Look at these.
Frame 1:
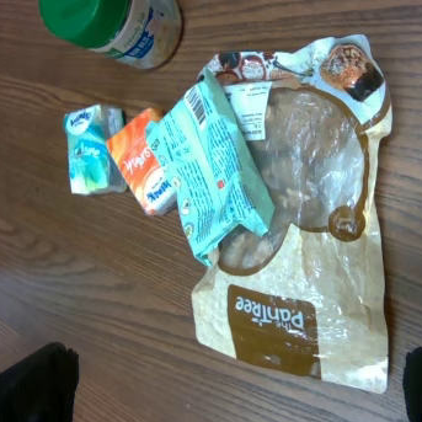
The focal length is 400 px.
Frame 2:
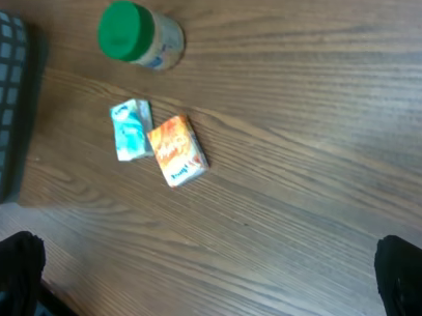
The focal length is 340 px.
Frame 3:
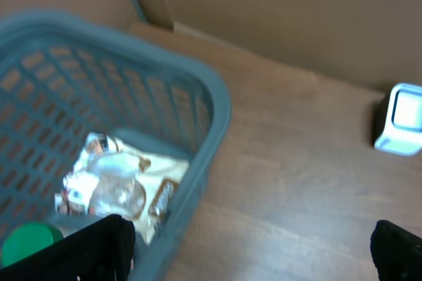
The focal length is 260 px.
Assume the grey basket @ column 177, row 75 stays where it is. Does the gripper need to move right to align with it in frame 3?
no
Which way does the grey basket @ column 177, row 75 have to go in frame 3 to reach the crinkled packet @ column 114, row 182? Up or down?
down
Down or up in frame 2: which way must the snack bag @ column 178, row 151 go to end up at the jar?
up
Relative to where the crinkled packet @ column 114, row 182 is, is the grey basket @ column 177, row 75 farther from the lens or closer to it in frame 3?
closer
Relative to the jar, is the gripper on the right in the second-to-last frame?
yes
